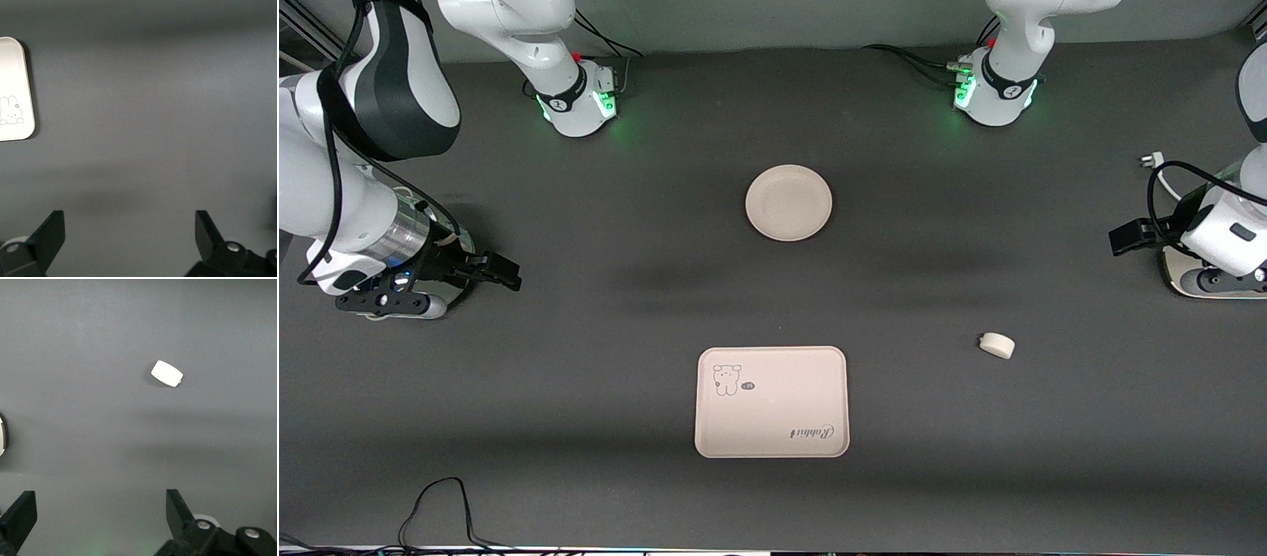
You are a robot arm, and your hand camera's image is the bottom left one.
1. Relative to where the hand is now, is the bun seen at column 166, row 373 left or right?
right
2. how far is the bun seen at column 166, row 373 off the gripper line vertically in the hand cam
(in m)
0.133 m up
3. How far must the end effector move forward until its tips are level with the bun seen at column 166, row 373? (in m)
0.322 m
